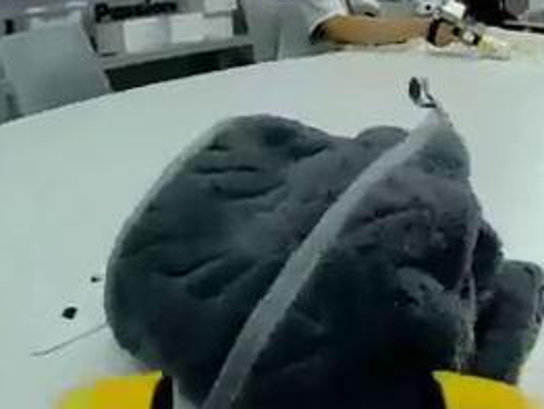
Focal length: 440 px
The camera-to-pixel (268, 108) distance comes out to 664 millimeters.
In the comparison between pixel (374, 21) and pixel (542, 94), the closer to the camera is pixel (542, 94).
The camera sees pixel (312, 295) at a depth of 118 millimeters.
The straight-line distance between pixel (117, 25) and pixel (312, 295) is 2158 millimeters.
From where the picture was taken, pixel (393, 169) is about 152 millimeters away.
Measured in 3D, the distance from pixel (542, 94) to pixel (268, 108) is 561 millimeters.
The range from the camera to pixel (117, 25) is 1924 millimeters.
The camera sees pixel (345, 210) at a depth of 134 millimeters.
